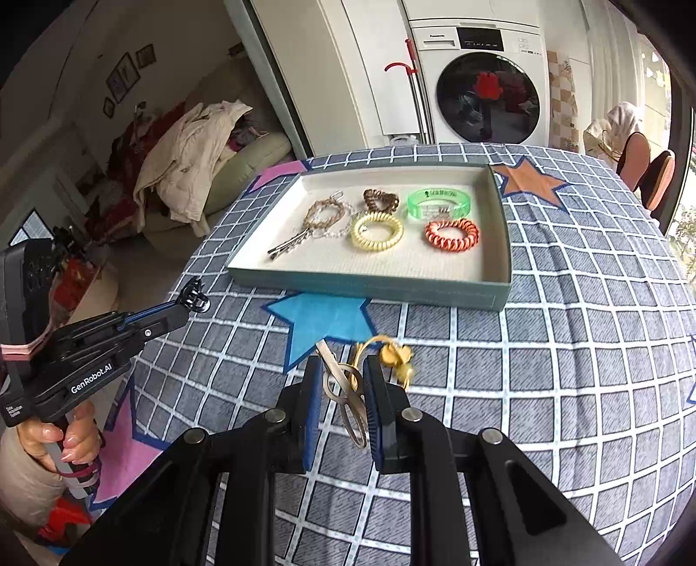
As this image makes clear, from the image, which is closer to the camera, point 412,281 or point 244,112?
point 412,281

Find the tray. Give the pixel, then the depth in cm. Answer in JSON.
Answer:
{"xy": [369, 284], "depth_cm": 22.5}

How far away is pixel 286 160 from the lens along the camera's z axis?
3.680 ft

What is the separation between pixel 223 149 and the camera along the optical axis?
980 mm

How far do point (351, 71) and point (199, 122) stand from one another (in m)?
0.74

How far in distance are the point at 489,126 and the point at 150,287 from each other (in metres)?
2.14

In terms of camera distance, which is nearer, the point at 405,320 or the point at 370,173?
the point at 405,320

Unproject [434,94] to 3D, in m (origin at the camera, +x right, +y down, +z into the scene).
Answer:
(0.422, -0.913, 0.892)

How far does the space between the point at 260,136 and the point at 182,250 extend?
0.71 m

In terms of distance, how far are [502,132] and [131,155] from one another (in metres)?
3.33

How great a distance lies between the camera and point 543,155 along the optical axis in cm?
32.1

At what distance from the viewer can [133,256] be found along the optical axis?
1923 mm

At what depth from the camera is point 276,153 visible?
1.01 metres

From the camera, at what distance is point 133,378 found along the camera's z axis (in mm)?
278

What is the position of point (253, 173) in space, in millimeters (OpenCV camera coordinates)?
(-327, -465, 897)

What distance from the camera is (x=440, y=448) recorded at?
0.199 feet

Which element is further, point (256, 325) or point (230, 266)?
point (230, 266)

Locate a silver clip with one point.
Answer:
[343,392]

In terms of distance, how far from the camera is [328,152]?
1.08m
